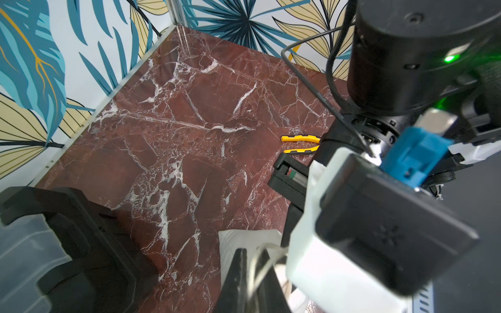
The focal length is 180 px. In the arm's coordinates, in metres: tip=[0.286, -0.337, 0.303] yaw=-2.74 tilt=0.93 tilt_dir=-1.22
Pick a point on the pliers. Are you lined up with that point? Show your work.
Pliers: at (310, 138)
Going straight down, the gripper lands at: (241, 250)
Gap right in the picture ≈ 0.172 m
Gap up in the picture ≈ 0.238 m
Picture right, in the arm's axes = (cos(yaw), sin(yaw)) = (cos(-2.74), sin(-2.74)) = (-0.920, -0.391)
Picture up, in the arm's axes = (-sin(yaw), cos(yaw)) = (0.391, -0.920)
Move = gap right × picture right + gap up × picture up = 0.172 × (-0.920, -0.391) + 0.238 × (0.391, -0.920) = (-0.065, -0.286) m
Target = tip + move = (0.286, -0.337) + (-0.065, -0.286) = (0.221, -0.623) m
Length of the move = √((-0.065)² + (-0.286)²) = 0.293 m
Lined up (within 0.02 m)? 0.293 ≥ 0.02, so no
